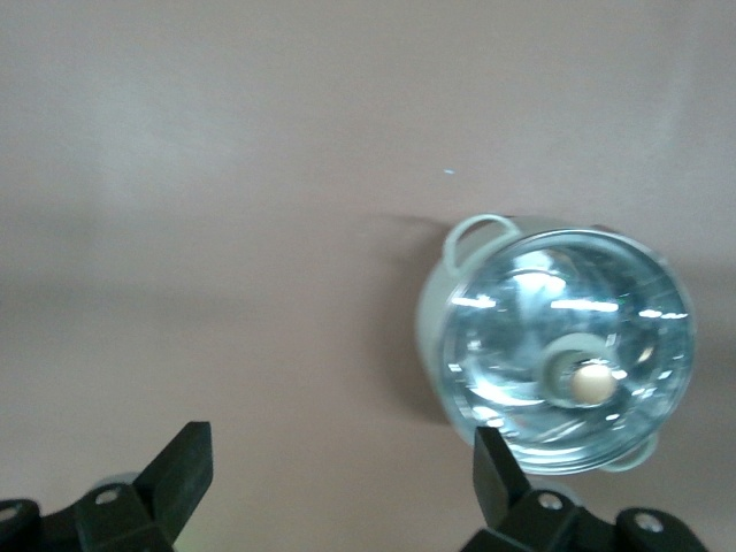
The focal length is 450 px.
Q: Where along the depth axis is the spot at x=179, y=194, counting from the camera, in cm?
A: That's 51.6 cm.
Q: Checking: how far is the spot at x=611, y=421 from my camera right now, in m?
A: 0.443 m or so.
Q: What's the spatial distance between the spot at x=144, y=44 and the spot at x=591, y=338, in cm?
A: Looks like 54.9 cm.
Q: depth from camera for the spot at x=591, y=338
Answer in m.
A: About 0.383 m.
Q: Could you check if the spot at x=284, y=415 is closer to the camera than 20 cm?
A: no
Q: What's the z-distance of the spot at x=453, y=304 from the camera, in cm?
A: About 40.3 cm.
